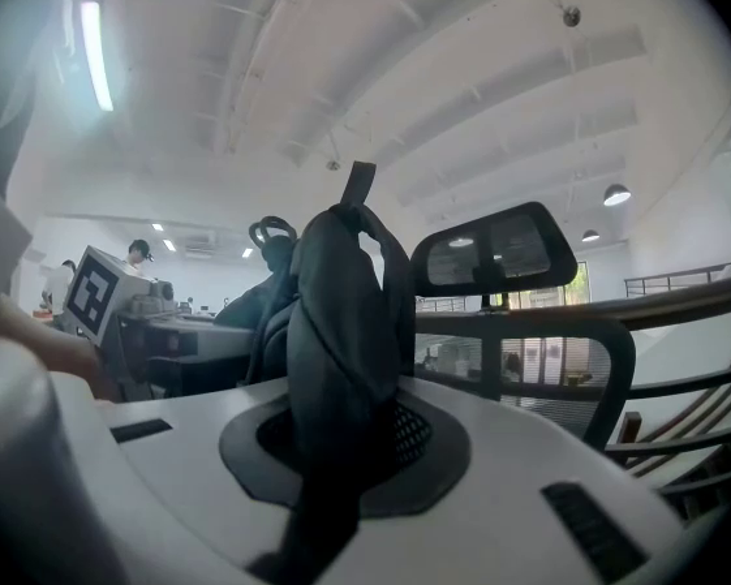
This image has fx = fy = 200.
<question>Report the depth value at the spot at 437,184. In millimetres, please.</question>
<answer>Around 3882 mm.</answer>
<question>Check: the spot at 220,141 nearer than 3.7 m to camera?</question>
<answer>Yes.</answer>
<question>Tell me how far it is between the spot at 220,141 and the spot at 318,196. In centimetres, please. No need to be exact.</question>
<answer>Around 210 cm.</answer>
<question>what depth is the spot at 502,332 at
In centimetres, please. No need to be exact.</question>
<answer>Around 36 cm.</answer>
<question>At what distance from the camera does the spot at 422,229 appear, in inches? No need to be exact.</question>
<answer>Around 212 in.</answer>
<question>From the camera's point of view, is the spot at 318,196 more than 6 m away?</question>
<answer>No.</answer>
